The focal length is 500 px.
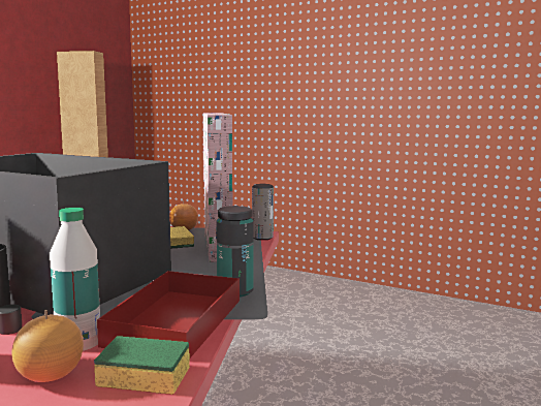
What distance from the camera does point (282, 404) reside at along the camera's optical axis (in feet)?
6.92

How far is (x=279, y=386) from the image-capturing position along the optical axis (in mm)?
2238

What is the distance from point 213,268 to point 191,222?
0.29 meters

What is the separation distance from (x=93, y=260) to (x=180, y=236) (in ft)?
1.63

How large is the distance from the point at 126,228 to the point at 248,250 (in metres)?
0.21

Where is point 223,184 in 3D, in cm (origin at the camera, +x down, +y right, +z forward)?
(-3.8, -9.7, 102.0)

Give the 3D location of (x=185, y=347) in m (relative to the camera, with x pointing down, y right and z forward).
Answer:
(0.176, -0.104, 0.606)

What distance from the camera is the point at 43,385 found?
0.58m

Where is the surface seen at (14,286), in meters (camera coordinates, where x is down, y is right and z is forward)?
(0.137, -0.417, 0.799)

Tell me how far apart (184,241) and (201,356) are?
0.52 metres

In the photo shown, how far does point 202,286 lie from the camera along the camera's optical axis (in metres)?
0.85

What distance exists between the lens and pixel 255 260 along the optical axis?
1.06 metres

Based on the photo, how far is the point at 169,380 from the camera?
56.3 cm

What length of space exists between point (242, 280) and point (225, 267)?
36 millimetres

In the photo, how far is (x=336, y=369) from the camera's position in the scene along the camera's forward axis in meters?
2.40

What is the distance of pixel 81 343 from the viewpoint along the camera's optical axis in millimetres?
594

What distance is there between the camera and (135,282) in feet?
2.92
